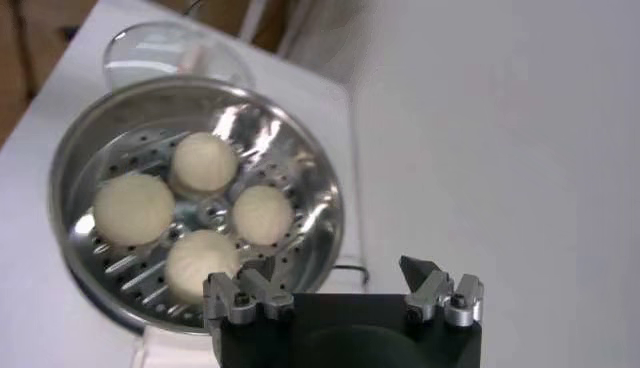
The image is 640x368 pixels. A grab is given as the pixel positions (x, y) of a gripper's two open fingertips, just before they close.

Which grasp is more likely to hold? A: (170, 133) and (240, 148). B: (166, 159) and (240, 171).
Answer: B

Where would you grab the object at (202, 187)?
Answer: [[167, 153], [238, 176]]

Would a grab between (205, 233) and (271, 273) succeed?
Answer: No

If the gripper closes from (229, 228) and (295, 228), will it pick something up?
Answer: Yes

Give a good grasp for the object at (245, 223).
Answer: [[231, 195], [289, 238]]

